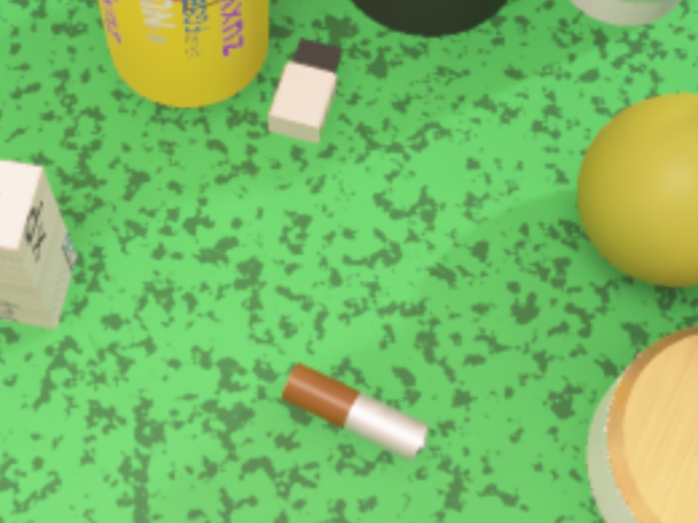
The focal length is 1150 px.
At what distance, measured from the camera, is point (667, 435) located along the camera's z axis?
371mm

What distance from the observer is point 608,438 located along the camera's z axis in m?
0.373

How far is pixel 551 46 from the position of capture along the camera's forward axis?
1.546 feet

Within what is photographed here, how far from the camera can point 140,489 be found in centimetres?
38.8

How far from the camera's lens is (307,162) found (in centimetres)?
44.4
